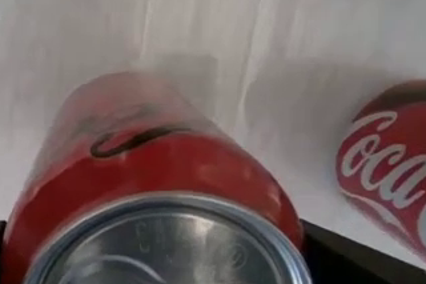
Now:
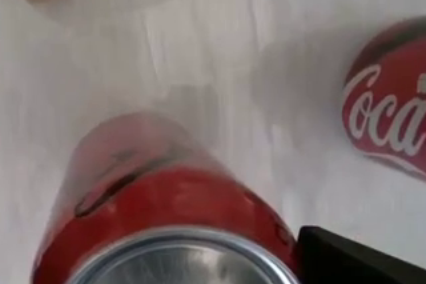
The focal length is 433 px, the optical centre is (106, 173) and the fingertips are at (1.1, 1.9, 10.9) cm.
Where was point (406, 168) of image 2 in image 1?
[385, 219]
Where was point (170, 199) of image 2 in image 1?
[196, 166]
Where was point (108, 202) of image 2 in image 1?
[128, 151]
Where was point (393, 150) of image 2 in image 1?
[380, 197]
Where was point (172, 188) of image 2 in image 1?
[199, 155]
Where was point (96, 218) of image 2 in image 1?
[112, 164]
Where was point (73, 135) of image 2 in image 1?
[66, 83]
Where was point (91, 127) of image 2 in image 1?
[89, 78]
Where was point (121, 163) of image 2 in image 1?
[140, 116]
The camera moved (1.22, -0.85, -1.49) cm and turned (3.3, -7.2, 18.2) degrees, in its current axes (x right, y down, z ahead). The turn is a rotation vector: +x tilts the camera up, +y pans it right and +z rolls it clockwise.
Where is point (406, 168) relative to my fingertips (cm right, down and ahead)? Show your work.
Same point in image 1: (385, 219)
Lens distortion: small
With the camera's turn undone = (385, 219) rotated by (-3.3, 7.2, -18.2) degrees = (474, 142)
Disparity in x = 474 − 406 = 68 px
Pixels from centre = 474 − 106 = 368 px
Depth = (focal length × move right − pixels from centre × move ahead) ÷ disparity = (433 × 1.22 − 368 × (-1.49)) ÷ 68 = (528.26 − (-548.32)) ÷ 68 = 1076.58 ÷ 68 = 15.8 cm
Right of the camera ≈ 11.1 cm
Down from the camera ≈ -0.2 cm
Offset = (right, down, depth) − fingertips = (11.1, -0.2, 15.8) − (1.1, 1.9, 10.9) = (10.0, -2.1, 4.9) cm
Would the fingertips close on that exact spot? no
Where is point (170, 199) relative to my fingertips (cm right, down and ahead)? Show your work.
Same point in image 1: (196, 166)
Lens distortion: small
With the camera's turn undone = (196, 166) rotated by (-3.3, 7.2, -18.2) degrees = (251, 153)
Disparity in x = 251 − 170 = 81 px
Pixels from centre = 251 − 106 = 145 px
Depth = (focal length × move right − pixels from centre × move ahead) ÷ disparity = (433 × 1.22 − 145 × (-1.49)) ÷ 81 = (528.26 − (-216.05)) ÷ 81 = 744.31 ÷ 81 = 9.2 cm
Right of the camera = (x − centre x) × depth ÷ focal length = (170 − 106) × 9.2 ÷ 433 = 1.4 cm
Down from the camera = (y − centre y) × depth ÷ focal length = (199 − 173) × 9.2 ÷ 433 = 0.6 cm
Offset = (right, down, depth) − fingertips = (1.4, 0.6, 9.2) − (1.1, 1.9, 10.9) = (0.3, -1.3, -1.7) cm
Would the fingertips close on that exact spot? no
